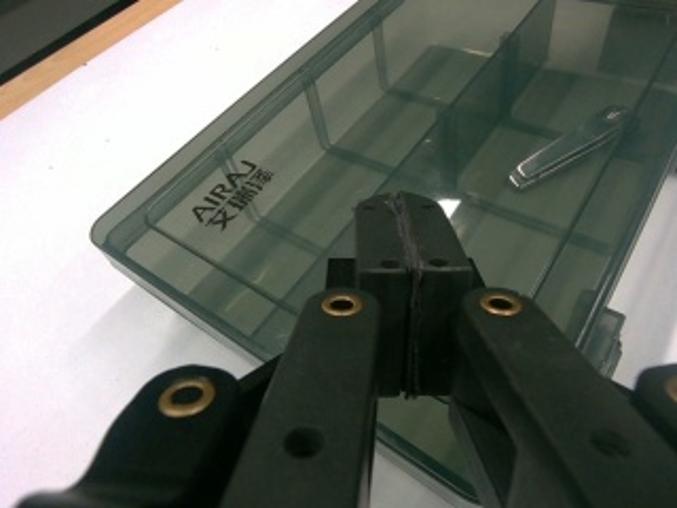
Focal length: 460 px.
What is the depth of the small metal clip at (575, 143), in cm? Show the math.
Physical span ≈ 5.9 cm
Edge pixels: (509, 182), (630, 112)
Span in the image = sqrt((630 - 509)^2 + (182 - 112)^2) = 140 px
Depth = focal length * physical span / span in the image = 460 * 5.9 / 140 = 19.4 cm
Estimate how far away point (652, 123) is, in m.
0.186
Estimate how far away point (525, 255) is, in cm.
16.1
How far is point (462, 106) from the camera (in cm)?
16.2
